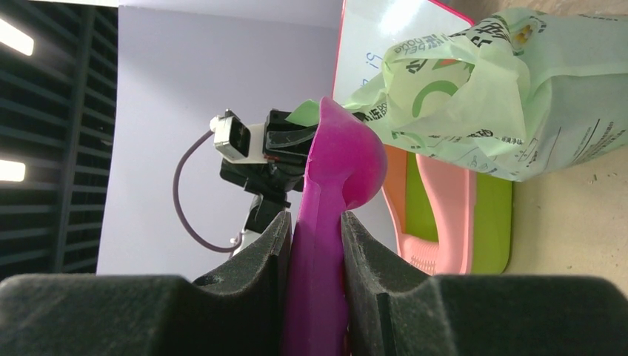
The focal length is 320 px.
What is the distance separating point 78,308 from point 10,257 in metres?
2.748

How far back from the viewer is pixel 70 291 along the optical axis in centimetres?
3.3

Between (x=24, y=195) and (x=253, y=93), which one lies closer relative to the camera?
(x=253, y=93)

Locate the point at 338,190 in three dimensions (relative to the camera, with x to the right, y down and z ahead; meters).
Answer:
(0.009, 0.004, 0.157)

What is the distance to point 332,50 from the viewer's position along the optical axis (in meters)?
1.003

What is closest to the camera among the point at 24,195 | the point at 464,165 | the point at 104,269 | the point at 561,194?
the point at 464,165

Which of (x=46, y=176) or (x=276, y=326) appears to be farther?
(x=46, y=176)

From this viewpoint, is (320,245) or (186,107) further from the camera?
(186,107)

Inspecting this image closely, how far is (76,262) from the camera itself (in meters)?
2.440

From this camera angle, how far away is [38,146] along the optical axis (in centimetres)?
210.9

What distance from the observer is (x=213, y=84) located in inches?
38.81

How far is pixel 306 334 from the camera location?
0.094 m

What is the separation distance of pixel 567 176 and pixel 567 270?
0.354 feet

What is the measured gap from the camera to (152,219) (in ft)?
3.185

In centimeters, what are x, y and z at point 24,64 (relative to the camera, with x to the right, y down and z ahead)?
(-185.7, -74.8, 199.5)

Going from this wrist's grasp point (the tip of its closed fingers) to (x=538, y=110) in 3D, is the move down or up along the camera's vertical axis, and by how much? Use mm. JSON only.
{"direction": "up", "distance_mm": 71}

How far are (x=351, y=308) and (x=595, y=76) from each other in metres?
0.267

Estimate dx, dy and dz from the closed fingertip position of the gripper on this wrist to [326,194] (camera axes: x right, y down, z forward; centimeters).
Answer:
(0.4, -1.0, 0.2)

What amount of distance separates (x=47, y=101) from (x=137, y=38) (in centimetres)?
174.5

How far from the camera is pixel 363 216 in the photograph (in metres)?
1.006

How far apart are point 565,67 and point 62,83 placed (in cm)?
292.4

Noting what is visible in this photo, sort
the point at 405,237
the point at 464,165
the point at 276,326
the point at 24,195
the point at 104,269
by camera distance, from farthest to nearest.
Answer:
the point at 24,195, the point at 104,269, the point at 405,237, the point at 464,165, the point at 276,326

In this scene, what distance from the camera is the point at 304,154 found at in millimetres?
409

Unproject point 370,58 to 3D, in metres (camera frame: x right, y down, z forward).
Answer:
(0.120, -0.298, 0.764)

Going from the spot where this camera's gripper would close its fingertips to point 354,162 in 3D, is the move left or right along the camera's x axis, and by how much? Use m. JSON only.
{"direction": "right", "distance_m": 0.021}

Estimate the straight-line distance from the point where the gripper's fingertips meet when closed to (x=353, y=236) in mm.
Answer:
44

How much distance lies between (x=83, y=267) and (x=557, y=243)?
3088mm
